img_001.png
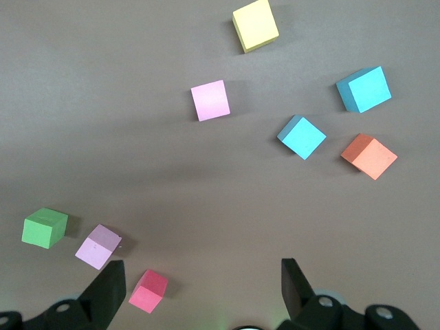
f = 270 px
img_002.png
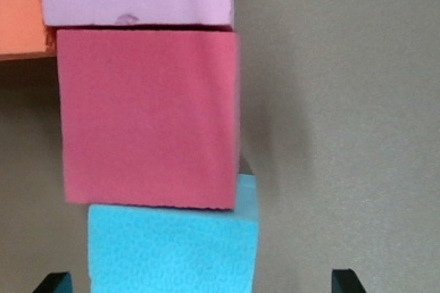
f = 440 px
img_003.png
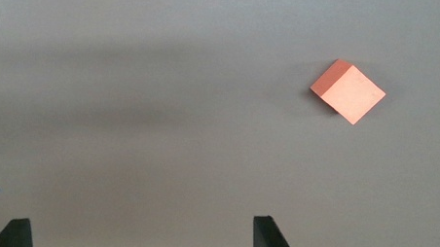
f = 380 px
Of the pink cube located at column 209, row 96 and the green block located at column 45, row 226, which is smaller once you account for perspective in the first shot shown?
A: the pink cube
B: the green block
A
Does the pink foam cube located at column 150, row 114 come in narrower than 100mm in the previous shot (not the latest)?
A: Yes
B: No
A
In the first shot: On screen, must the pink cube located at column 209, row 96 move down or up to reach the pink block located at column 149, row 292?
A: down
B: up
A
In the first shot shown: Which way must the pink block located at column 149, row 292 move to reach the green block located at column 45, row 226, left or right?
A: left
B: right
A
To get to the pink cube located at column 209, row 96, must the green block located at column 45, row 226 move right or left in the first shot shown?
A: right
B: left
A
